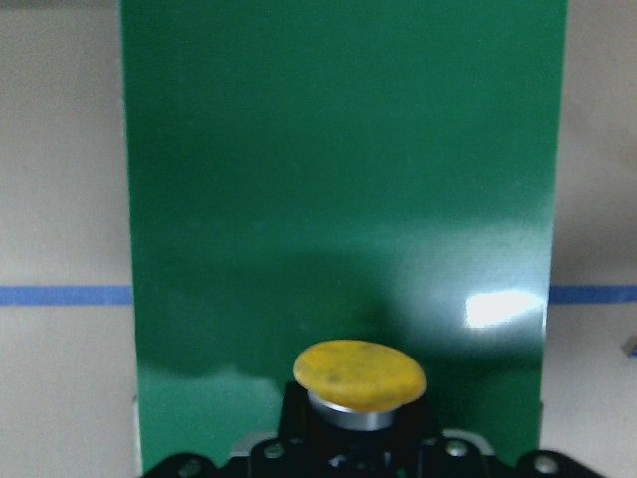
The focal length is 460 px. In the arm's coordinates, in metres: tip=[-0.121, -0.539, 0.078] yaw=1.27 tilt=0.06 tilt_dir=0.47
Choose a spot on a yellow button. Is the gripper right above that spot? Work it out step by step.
Yellow button: at (365, 377)
Where the gripper would land: (356, 406)
Gap right in the image ≈ 0.001 m
Gap up in the image ≈ 0.017 m
Image right, in the arm's axes = (cos(yaw), sin(yaw)) = (cos(1.27), sin(1.27)) = (0.296, 0.955)
Image up, in the arm's axes = (-sin(yaw), cos(yaw)) = (-0.955, 0.296)
Move = gap right × image right + gap up × image up = 0.001 × (0.296, 0.955) + 0.017 × (-0.955, 0.296) = (-0.016, 0.006) m
Goal = tip + move = (-0.121, -0.539) + (-0.016, 0.006) = (-0.137, -0.533) m
Distance to move = √((-0.016)² + 0.006²) = 0.017 m
Lined up (within 0.02 m)? 0.017 < 0.02, so yes
